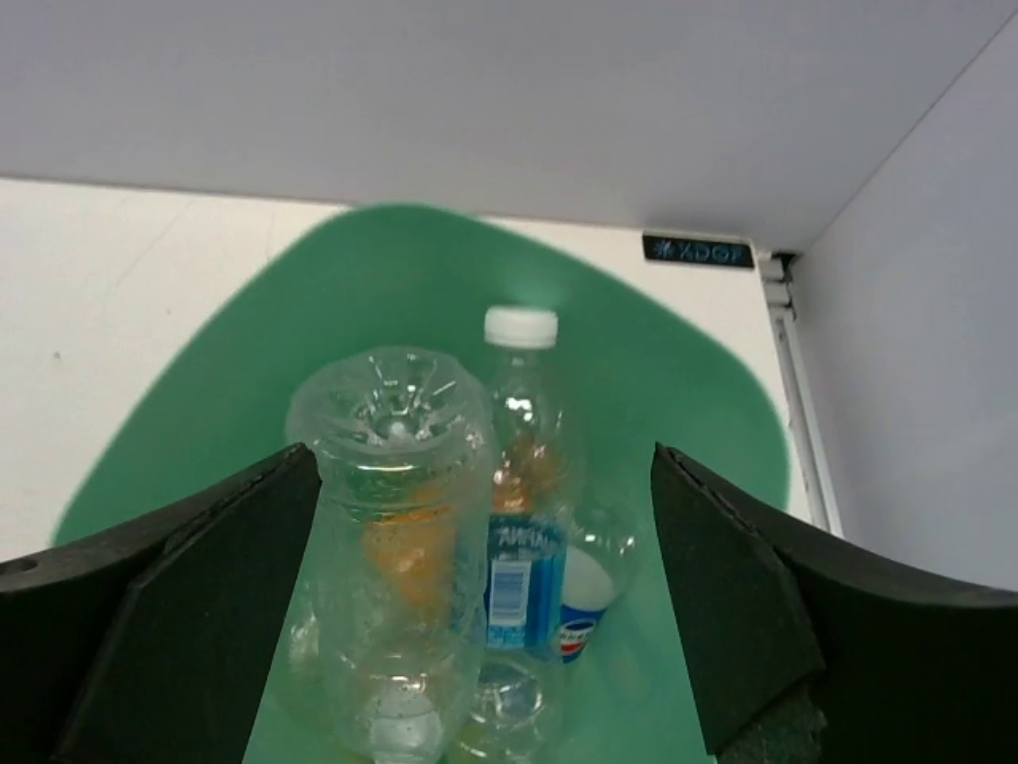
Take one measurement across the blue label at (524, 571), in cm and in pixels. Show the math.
True span ≈ 5.8 cm
Endpoints: (520, 647), (528, 517)
Span in the image = √((528 - 520)² + (647 - 517)²) = 130 px
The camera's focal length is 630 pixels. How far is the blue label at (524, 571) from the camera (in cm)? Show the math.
Distance from the camera = focal length × true span / span in the image = 630 × 5.8 / 130 = 28.1 cm
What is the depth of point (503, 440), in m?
0.282
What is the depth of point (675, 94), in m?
0.462
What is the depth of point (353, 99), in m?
0.465
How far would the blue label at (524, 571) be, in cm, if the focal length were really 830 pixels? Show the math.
Distance from the camera = focal length × true span / span in the image = 830 × 5.8 / 130 = 37.0 cm
